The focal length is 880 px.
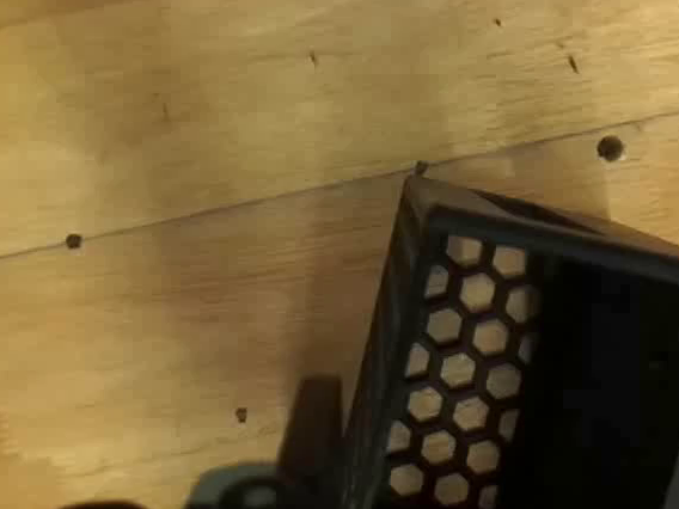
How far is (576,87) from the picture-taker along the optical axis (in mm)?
310

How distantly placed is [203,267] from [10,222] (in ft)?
0.229

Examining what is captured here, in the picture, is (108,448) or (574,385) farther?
(108,448)

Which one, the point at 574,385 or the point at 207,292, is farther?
the point at 207,292

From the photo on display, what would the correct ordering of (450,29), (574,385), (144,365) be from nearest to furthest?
(574,385), (450,29), (144,365)

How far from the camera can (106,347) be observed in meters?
0.331

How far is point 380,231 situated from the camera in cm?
32.0

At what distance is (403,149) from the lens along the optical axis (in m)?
0.316

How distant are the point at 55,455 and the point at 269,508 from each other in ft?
0.819

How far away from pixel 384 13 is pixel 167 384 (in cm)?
15.6

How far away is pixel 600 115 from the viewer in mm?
311

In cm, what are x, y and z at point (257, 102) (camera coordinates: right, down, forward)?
(-2.8, -5.4, 31.5)

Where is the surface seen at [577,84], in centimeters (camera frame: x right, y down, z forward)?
(8.5, -6.1, 31.0)

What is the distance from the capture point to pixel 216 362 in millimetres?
330

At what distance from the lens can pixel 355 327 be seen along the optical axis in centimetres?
32.6

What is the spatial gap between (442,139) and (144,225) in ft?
0.367

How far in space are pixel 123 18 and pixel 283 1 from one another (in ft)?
0.181

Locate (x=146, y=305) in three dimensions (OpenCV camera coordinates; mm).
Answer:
(-70, 19, 328)

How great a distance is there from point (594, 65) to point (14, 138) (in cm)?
20.6

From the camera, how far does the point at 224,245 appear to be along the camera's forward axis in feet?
1.061

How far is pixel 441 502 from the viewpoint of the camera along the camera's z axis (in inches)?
13.15

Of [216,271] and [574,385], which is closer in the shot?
[574,385]

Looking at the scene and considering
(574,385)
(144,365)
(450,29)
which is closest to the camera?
(574,385)
